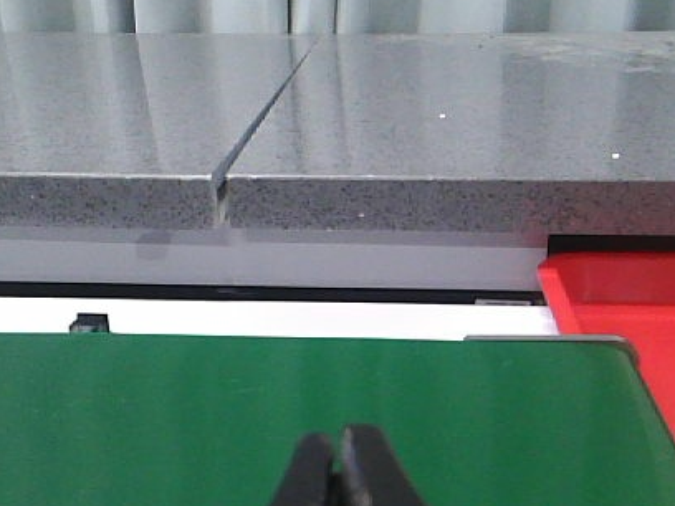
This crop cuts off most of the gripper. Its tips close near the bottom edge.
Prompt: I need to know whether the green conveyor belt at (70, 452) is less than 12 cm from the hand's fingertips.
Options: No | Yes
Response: No

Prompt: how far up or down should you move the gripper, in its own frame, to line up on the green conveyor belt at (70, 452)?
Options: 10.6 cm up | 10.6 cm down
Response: 10.6 cm down

